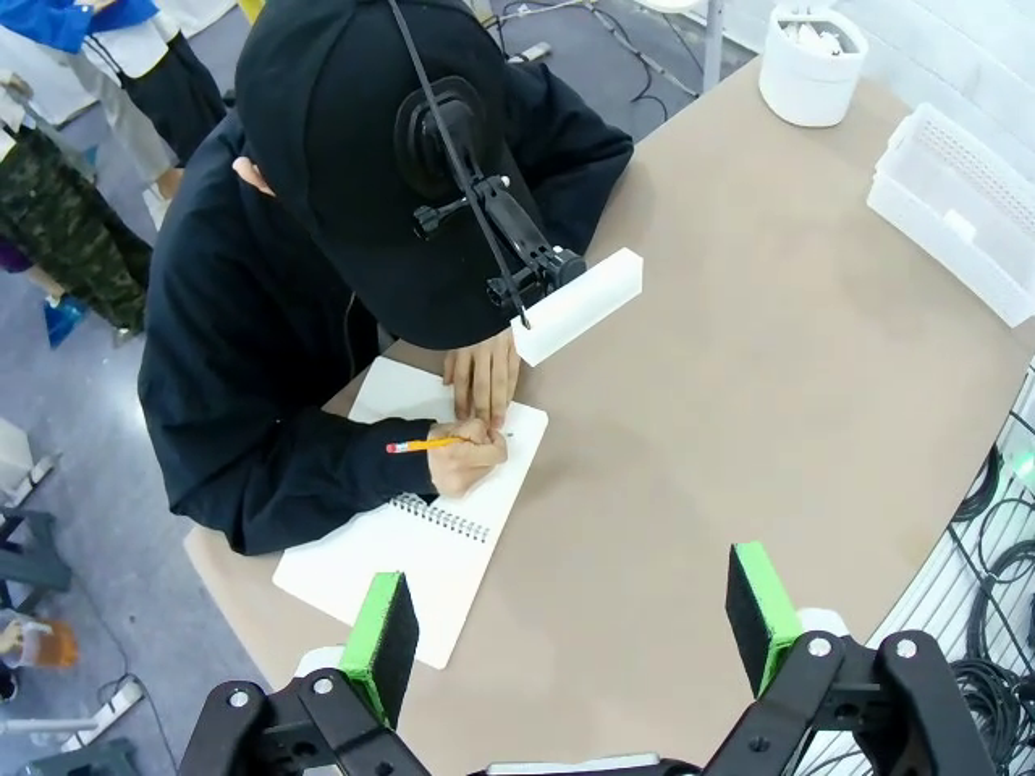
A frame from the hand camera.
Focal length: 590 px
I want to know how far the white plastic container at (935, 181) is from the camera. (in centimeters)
approx. 65.1 centimeters
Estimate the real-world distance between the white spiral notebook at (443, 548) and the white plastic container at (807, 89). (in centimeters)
approx. 72.7 centimeters
